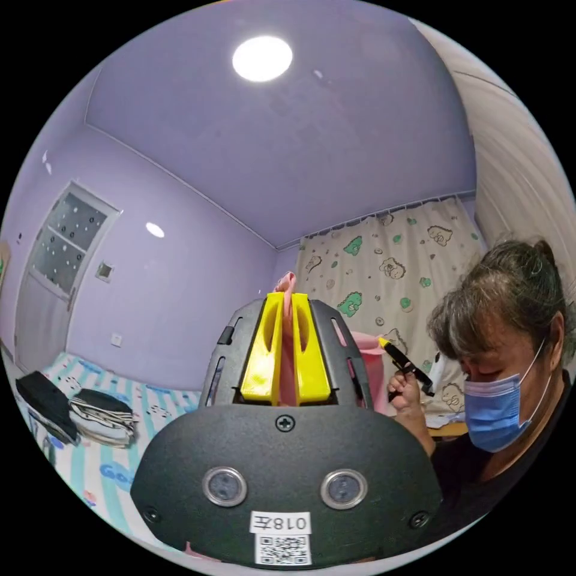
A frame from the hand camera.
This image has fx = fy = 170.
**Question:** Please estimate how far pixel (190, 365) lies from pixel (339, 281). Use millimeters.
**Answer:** Just about 2261 millimeters.

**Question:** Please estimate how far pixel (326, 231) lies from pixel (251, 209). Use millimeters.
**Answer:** Just about 1280 millimeters.

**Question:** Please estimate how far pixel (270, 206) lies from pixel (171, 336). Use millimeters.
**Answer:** Just about 2314 millimeters.

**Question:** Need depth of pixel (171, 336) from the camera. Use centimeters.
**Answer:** Depth: 177.7 centimeters.

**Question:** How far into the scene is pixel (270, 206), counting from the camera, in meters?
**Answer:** It's roughly 2.422 meters from the lens.

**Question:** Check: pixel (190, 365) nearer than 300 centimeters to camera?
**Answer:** Yes

